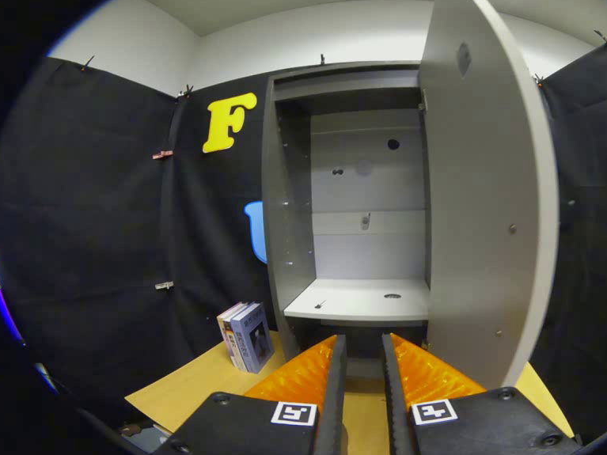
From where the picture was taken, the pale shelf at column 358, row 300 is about 57.3 cm away.
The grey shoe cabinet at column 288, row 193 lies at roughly 63.1 cm from the camera.
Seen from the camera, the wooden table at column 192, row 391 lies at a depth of 56.9 cm.
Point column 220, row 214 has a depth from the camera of 103.1 cm.
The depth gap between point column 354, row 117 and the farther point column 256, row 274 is 25.9 cm.
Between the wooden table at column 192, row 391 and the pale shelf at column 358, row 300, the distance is 60.6 cm.
